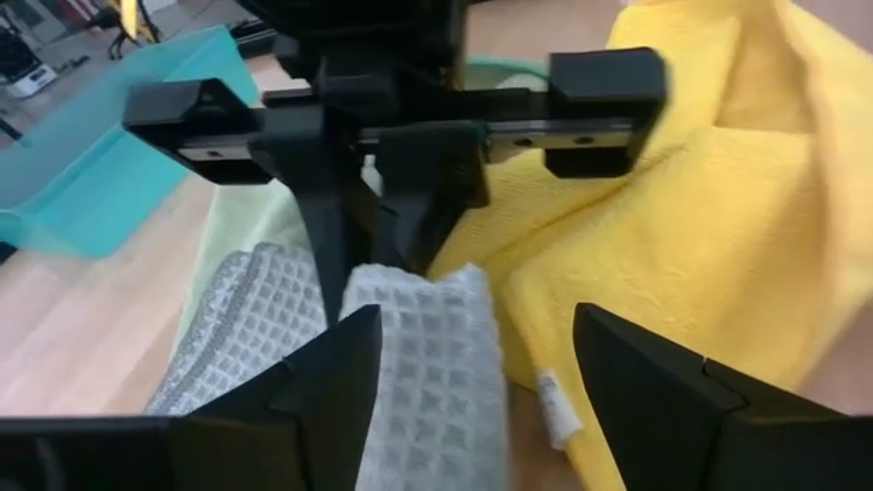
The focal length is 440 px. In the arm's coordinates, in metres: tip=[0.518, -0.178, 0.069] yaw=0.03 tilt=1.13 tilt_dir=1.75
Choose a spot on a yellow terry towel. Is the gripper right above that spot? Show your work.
Yellow terry towel: at (714, 244)
Spot straight below the gripper: (526, 428)
Gap right in the image ≈ 0.073 m
Gap up in the image ≈ 0.040 m
Image right, in the arm's axes = (cos(yaw), sin(yaw)) = (cos(0.03), sin(0.03)) = (1.000, 0.030)
Image up, in the arm's axes = (-sin(yaw), cos(yaw)) = (-0.030, 1.000)
Move = gap right × image right + gap up × image up = 0.073 × (1.000, 0.030) + 0.040 × (-0.030, 1.000) = (0.072, 0.042) m
Target = tip + move = (0.518, -0.178) + (0.072, 0.042) = (0.590, -0.136) m
Length of the move = √(0.072² + 0.042²) = 0.083 m
Lined up (within 0.02 m)? 0.083 ≥ 0.02, so no
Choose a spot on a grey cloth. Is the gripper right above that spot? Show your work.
Grey cloth: at (438, 441)
Spot straight below the gripper: (526, 428)
Gap right in the image ≈ -0.020 m
Gap up in the image ≈ -0.016 m
Image right, in the arm's axes = (cos(yaw), sin(yaw)) = (cos(0.03), sin(0.03)) = (1.000, 0.030)
Image up, in the arm's axes = (-sin(yaw), cos(yaw)) = (-0.030, 1.000)
Move = gap right × image right + gap up × image up = -0.020 × (1.000, 0.030) + (-0.016) × (-0.030, 1.000) = (-0.020, -0.017) m
Target = tip + move = (0.518, -0.178) + (-0.020, -0.017) = (0.498, -0.195) m
Length of the move = √((-0.020)² + (-0.017)²) = 0.026 m
Lined up (within 0.02 m)? 0.026 ≥ 0.02, so no
